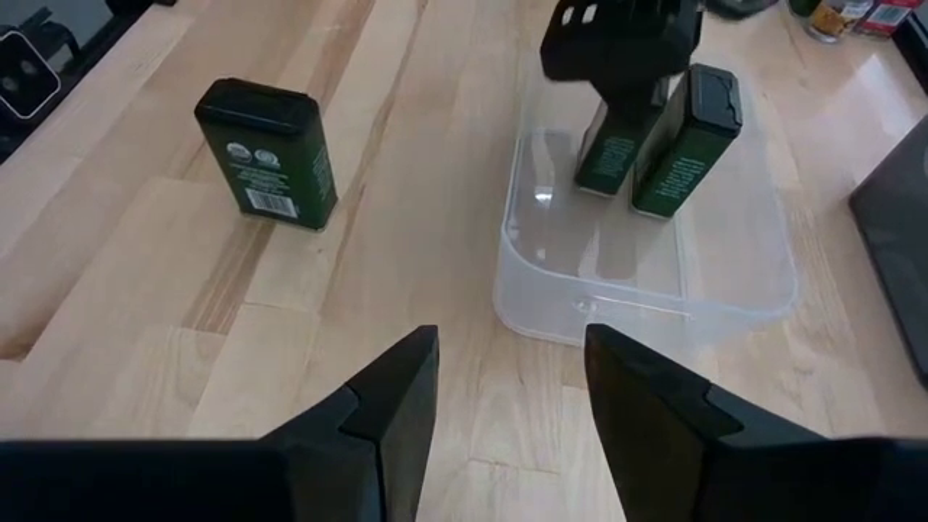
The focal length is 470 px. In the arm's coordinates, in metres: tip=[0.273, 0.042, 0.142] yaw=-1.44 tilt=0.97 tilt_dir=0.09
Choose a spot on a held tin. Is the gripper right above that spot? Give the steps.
Held tin: pixel (608, 151)
Going straight down, the gripper lands at: (470, 470)
Error right in the picture ≈ 0.084 m
Error up in the picture ≈ 0.179 m
Picture right, in the arm's axes = (cos(yaw), sin(yaw)) = (cos(-1.44), sin(-1.44)) = (0.130, -0.991)
Picture up, in the arm's axes = (-sin(yaw), cos(yaw)) = (0.991, 0.130)
Move = error right × picture right + error up × picture up = 0.084 × (0.130, -0.991) + 0.179 × (0.991, 0.130) = (0.188, -0.060) m
New position = tip + move = (0.273, 0.042) + (0.188, -0.060) = (0.461, -0.018) m
Length of the move = √(0.188² + (-0.060)²) = 0.197 m
Lined up (within 0.02 m)? 0.197 ≥ 0.02, so no
